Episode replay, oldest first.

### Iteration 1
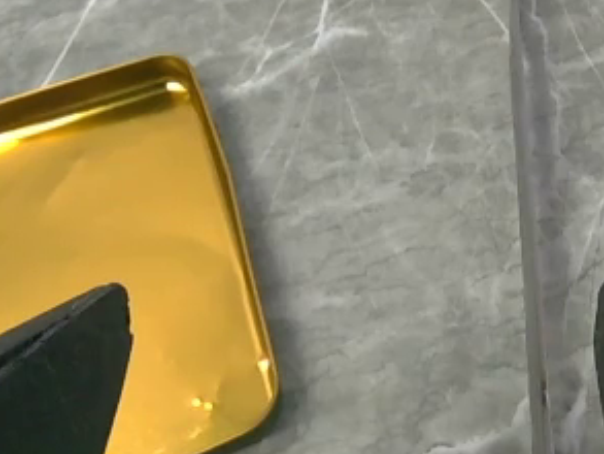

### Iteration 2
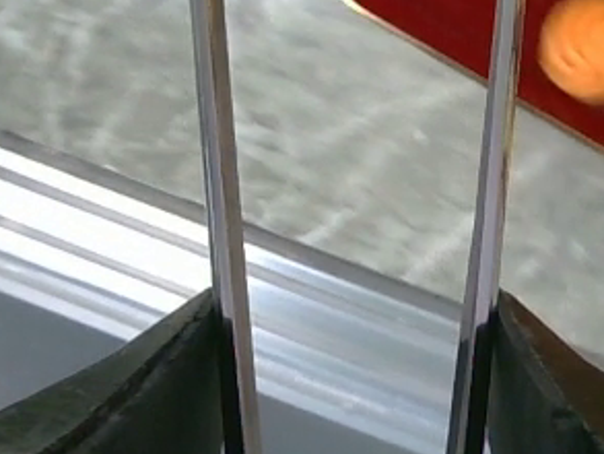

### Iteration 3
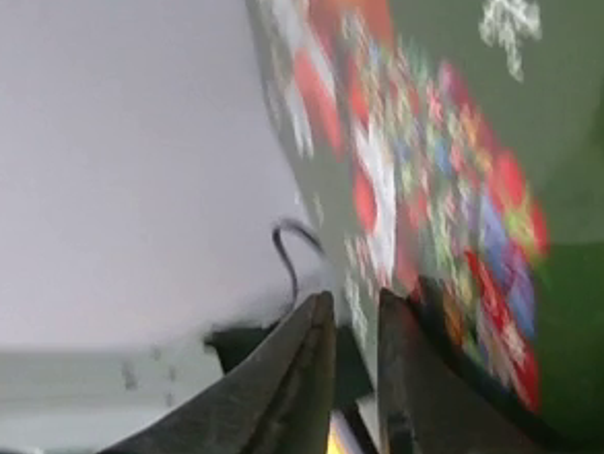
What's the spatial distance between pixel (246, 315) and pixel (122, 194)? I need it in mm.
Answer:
It comes to 250 millimetres.
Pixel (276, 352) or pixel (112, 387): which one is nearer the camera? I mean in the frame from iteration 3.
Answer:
Pixel (276, 352) is nearer the lens.
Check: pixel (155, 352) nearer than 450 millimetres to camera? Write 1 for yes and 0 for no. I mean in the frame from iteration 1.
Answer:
1
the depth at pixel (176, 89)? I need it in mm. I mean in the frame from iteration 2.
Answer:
Its depth is about 375 millimetres.
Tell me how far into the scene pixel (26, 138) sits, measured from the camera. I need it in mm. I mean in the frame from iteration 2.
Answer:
Pixel (26, 138) sits about 413 millimetres away.
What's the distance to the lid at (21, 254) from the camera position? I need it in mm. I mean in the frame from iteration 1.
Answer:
The camera is 316 millimetres from the lid at (21, 254).
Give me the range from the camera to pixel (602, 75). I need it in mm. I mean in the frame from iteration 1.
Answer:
About 312 millimetres from the camera.
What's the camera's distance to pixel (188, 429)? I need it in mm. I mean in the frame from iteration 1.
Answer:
It's 263 millimetres away.
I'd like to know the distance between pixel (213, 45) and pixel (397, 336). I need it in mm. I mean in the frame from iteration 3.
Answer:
~637 millimetres
